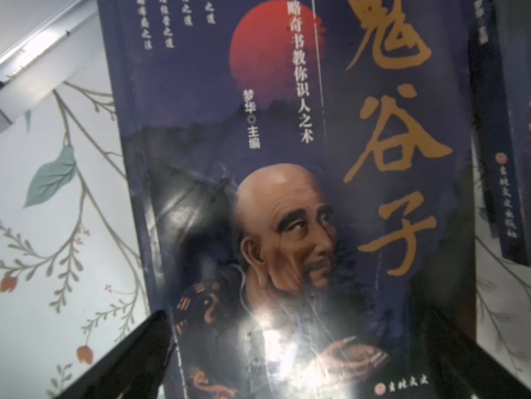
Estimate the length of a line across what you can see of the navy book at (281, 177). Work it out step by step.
Physical size ≈ 14.4 cm
Edge pixels: (128, 177), (472, 177)
Apparent size = 472 - 128 = 344 px
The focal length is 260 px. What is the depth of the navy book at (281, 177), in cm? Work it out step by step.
Depth = focal length · physical size / apparent size = 260 · 14.4 / 344 = 10.9 cm
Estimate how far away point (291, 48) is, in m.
0.099
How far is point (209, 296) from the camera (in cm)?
10.6
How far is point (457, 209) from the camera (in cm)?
11.4
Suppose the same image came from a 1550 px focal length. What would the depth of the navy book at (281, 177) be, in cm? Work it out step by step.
Depth = focal length · physical size / apparent size = 1550 · 14.4 / 344 = 64.9 cm
